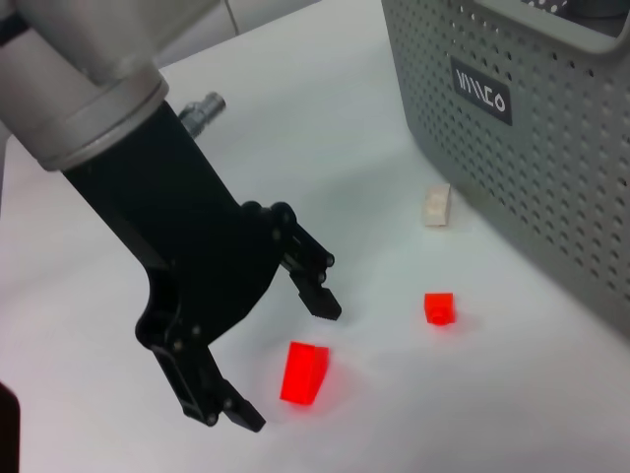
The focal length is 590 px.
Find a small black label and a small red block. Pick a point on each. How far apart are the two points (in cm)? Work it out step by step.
Small black label: pixel (477, 88), depth ≈ 31.3 cm
Small red block: pixel (438, 304), depth ≈ 33.3 cm
Offset across the image ≈ 11.7 cm
Depth offset = 33.3 - 31.3 = 2.0 cm
Distance = sqrt(offset across the image^2 + depth offset^2) = sqrt(11.7^2 + 2.0^2) = 11.9 cm
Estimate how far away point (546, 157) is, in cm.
28.1
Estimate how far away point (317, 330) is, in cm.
36.0
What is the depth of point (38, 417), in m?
0.37
